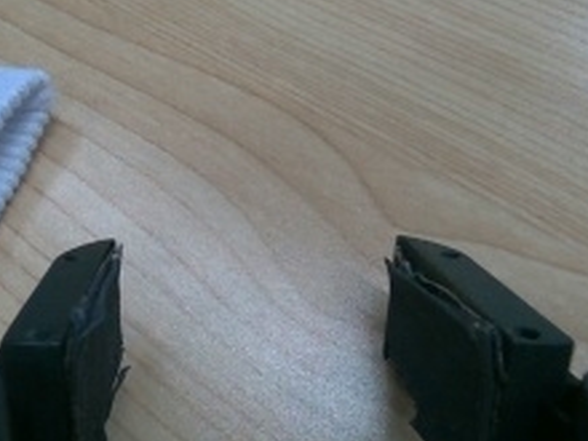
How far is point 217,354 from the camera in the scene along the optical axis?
11.1cm

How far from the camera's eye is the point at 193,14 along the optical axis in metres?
0.15

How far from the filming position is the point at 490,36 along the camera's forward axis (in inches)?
5.96

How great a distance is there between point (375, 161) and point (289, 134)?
0.79 inches

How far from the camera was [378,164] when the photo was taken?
0.436 ft

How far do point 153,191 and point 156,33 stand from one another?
0.05 meters

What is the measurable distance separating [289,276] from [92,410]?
0.181ft

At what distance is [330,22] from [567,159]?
64 mm

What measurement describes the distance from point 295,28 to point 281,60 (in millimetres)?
11

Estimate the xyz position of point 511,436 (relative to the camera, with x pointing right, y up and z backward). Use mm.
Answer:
(26, -26, -73)

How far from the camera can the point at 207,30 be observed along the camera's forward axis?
15.2cm

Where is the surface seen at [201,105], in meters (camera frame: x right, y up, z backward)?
(-0.023, 0.028, -0.140)

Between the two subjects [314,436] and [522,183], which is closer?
[314,436]

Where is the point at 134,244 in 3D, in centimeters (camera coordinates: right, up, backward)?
(-3.4, -0.5, -12.2)

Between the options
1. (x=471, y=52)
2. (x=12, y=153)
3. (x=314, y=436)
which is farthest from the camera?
(x=471, y=52)

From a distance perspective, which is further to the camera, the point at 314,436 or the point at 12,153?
the point at 12,153

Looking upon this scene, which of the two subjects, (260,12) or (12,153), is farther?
(260,12)

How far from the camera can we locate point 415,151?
13.5 cm

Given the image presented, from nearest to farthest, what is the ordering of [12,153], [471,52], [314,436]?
[314,436], [12,153], [471,52]

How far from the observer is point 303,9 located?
15.6 centimetres

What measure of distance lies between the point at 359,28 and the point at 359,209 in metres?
0.05

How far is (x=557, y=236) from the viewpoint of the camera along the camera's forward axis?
12.5 cm

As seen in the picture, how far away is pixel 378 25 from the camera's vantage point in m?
0.15
